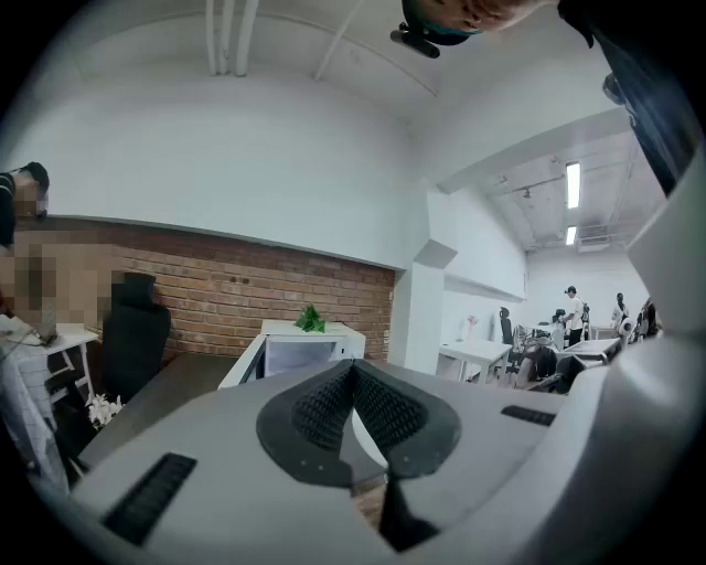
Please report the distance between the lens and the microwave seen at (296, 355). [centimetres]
around 82.9 centimetres
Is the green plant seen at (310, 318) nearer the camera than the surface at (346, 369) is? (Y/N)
N
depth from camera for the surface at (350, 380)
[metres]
around 0.097 metres
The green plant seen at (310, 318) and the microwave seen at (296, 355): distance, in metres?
around 0.297 metres
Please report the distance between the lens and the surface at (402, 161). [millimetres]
around 1321 millimetres
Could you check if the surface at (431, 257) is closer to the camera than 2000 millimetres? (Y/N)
Y
